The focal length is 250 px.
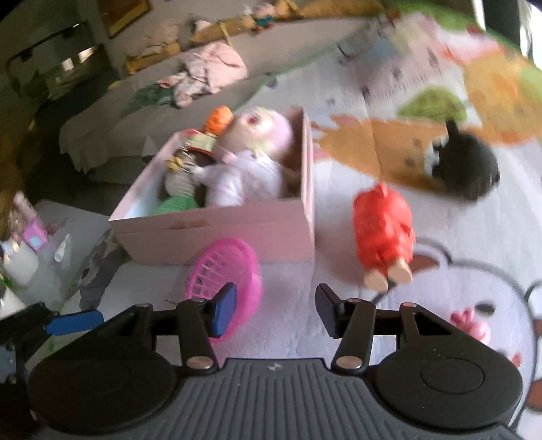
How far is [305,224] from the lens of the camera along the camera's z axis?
0.186 metres

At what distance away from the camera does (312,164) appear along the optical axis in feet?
1.048

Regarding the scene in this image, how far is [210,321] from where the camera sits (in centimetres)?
8.4

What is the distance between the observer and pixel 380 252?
0.166m

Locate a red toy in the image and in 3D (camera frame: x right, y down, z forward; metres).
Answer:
[382, 226], at (0.075, -0.003, 0.166)

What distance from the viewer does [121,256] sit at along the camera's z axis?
27.4cm

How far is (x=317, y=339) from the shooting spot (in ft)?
0.548

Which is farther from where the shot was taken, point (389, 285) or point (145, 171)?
point (145, 171)

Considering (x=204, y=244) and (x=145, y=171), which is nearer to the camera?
(x=204, y=244)

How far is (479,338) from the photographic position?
0.369ft

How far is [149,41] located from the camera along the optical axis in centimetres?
124.3

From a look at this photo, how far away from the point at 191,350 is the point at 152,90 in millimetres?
1666

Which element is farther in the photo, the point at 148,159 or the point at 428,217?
the point at 148,159

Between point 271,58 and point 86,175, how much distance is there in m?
1.607

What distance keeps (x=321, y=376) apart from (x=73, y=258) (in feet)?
2.270

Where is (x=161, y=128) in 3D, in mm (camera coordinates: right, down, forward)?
(-499, -452, 981)

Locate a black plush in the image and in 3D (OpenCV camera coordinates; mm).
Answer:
[467, 169], at (185, -59, 188)

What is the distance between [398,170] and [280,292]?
20.9 cm

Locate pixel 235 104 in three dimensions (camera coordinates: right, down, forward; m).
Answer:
(-0.146, -0.466, 0.853)
